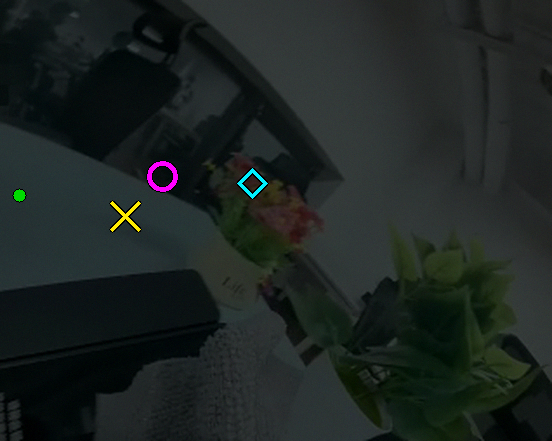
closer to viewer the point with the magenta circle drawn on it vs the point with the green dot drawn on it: The point with the green dot drawn on it
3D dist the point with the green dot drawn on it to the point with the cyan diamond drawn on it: 0.31 m
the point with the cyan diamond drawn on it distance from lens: 0.39 m
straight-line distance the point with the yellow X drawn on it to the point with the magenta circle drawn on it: 2.04 m
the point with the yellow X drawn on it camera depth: 0.40 m
